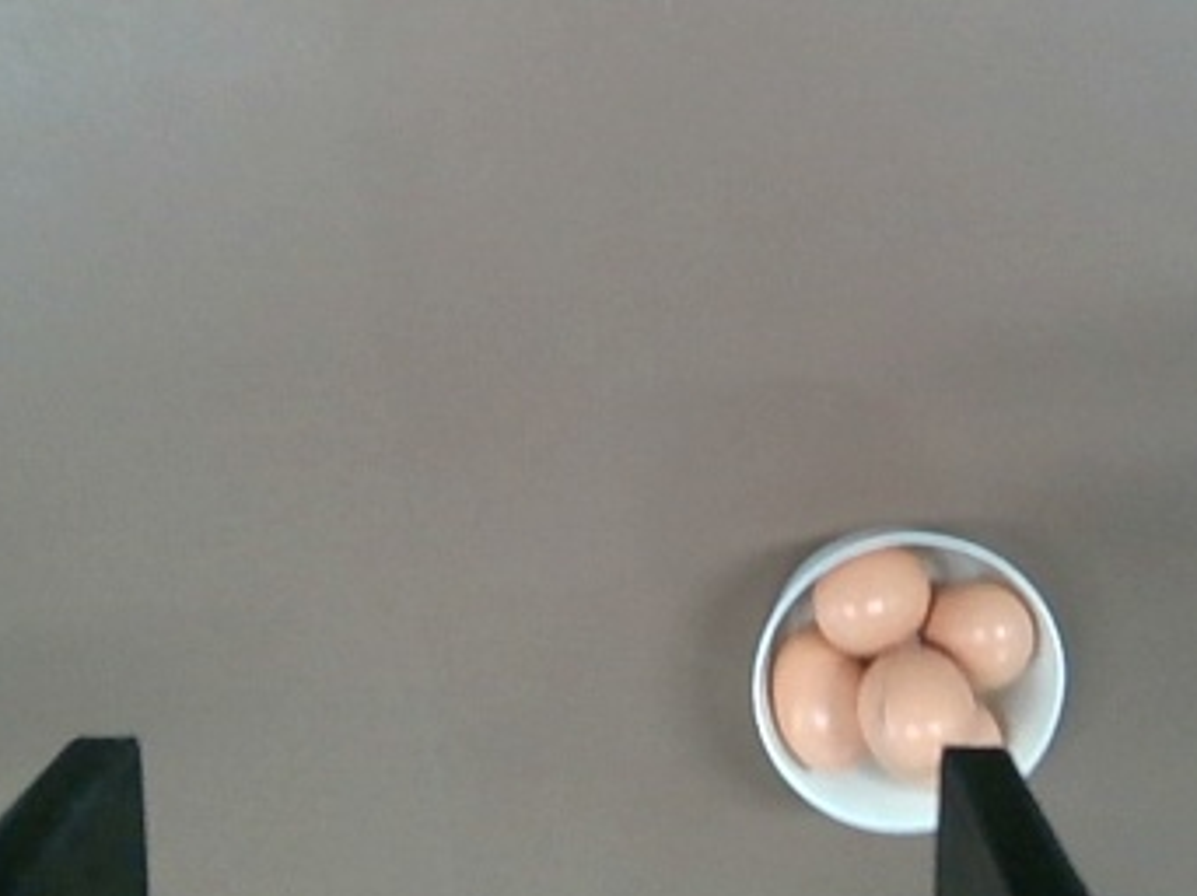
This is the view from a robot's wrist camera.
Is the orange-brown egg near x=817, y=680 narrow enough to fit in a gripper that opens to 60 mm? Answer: yes
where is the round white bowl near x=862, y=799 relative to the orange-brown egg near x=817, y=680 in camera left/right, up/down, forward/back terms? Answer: right by 18 mm / down by 48 mm / forward by 6 mm
